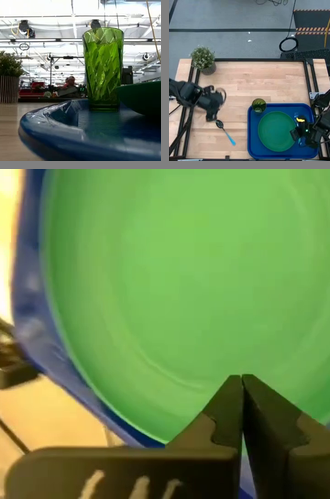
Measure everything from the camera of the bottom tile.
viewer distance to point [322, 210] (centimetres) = 16
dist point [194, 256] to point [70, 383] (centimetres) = 18
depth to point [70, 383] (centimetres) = 31
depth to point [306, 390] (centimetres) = 17
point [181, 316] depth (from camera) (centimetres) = 23
